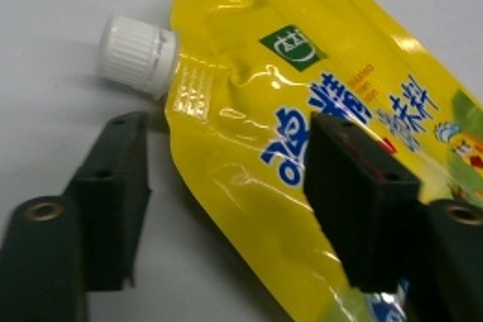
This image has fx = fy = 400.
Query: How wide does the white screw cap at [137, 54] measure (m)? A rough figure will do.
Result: It measures about 0.02 metres.
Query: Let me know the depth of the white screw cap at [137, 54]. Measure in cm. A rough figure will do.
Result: Around 11 centimetres.
